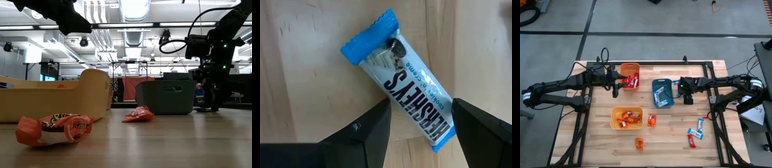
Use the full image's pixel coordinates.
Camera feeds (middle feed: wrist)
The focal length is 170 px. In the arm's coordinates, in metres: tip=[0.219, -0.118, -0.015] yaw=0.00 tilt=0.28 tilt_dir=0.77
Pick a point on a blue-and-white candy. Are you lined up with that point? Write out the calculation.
Blue-and-white candy: pixel (405, 98)
Going straight down, the gripper lands at: (426, 108)
Error right in the image: about -0.016 m
Error up in the image: about 0.010 m
Image right, in the arm's axes = (cos(yaw), sin(yaw)) = (cos(0.00), sin(0.00)) = (1.000, 0.000)
Image up, in the arm's axes = (-sin(yaw), cos(yaw)) = (0.000, 1.000)
Move = error right * image right + error up * image up = -0.016 * (1.000, 0.000) + 0.010 * (0.000, 1.000) = (-0.016, 0.010) m
Goal = tip + move = (0.219, -0.118) + (-0.016, 0.010) = (0.203, -0.108) m
Distance to move = sqrt((-0.016)^2 + 0.010^2) = 0.019 m
Lined up (within 0.02 m)? 0.019 < 0.02, so yes
